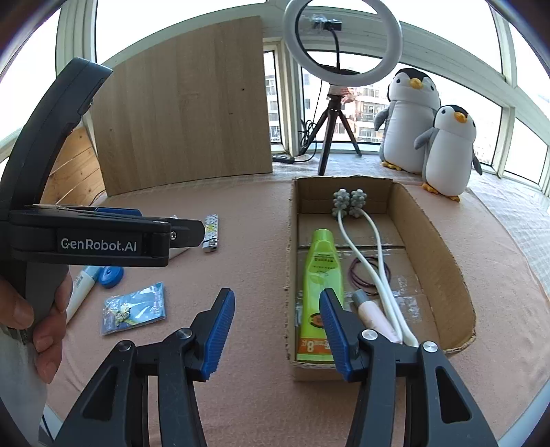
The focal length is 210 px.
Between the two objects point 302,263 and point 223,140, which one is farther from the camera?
point 223,140

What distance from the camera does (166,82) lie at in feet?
1.196

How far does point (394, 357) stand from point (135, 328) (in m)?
0.268

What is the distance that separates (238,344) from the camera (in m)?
0.191

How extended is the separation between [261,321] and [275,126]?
21.47 inches

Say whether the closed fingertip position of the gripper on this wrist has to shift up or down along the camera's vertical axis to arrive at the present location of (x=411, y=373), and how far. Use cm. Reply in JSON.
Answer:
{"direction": "down", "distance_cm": 1.7}

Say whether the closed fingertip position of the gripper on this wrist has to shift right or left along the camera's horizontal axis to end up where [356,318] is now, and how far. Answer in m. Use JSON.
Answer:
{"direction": "right", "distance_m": 0.036}

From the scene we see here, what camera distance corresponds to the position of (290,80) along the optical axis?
0.416 metres

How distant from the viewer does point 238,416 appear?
0.134m

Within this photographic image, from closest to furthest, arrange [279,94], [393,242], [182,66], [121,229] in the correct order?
[121,229] → [393,242] → [182,66] → [279,94]

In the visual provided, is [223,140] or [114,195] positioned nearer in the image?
[223,140]

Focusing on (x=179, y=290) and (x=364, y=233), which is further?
(x=364, y=233)

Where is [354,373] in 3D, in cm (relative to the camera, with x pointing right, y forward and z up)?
(2.8, 6.2, -4.9)

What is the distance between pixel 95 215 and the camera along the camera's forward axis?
6.6 centimetres

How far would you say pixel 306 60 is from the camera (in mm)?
343

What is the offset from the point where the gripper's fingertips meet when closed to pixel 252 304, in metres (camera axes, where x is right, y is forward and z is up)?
(-0.026, 0.097, -0.036)

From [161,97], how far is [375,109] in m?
0.594

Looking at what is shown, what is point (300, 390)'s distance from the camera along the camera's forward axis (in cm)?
15.2

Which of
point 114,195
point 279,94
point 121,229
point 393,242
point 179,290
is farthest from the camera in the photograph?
point 114,195

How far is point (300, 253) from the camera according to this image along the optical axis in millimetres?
272

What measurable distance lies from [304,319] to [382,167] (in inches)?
18.23

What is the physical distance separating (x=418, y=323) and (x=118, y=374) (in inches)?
9.70

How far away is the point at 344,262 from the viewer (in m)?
0.254

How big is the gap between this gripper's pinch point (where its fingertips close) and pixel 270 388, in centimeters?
10.0

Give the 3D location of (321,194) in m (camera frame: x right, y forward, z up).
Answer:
(0.070, 0.315, 0.067)

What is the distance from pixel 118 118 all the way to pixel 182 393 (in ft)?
2.211

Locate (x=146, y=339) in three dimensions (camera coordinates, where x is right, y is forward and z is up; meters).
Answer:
(-0.149, 0.192, -0.117)
